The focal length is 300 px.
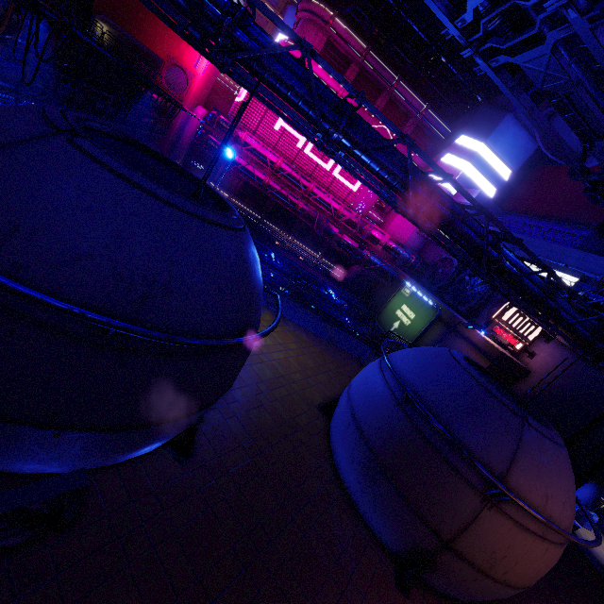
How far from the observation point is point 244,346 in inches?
265

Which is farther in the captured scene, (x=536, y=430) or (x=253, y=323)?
(x=536, y=430)

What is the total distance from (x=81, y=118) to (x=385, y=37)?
51152 millimetres

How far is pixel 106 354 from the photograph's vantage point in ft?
14.1

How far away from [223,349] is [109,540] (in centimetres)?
364

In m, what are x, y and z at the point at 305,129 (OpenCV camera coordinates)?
(0.14, -7.04, 12.35)

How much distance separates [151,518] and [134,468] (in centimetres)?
105

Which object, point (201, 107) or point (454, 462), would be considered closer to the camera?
point (454, 462)

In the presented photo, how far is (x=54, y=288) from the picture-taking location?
12.9 ft

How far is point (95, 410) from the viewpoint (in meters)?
4.53

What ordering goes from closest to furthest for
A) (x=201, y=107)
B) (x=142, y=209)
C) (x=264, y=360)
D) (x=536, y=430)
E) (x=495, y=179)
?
(x=142, y=209)
(x=536, y=430)
(x=264, y=360)
(x=495, y=179)
(x=201, y=107)

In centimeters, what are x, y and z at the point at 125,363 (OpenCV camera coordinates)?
(-262, 92, 449)

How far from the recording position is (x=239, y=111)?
6.07 metres

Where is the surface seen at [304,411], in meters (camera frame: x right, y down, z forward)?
(0.09, 4.16, 11.52)

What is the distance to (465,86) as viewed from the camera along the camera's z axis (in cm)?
4444

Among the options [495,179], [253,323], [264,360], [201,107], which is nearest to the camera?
[253,323]

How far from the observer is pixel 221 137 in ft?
164

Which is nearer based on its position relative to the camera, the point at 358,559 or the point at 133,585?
the point at 133,585

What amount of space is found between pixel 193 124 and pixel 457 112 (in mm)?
40037

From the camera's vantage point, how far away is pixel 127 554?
511 cm

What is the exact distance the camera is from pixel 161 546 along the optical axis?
5.48 meters

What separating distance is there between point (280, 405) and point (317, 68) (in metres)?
40.2

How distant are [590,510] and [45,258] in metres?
30.4
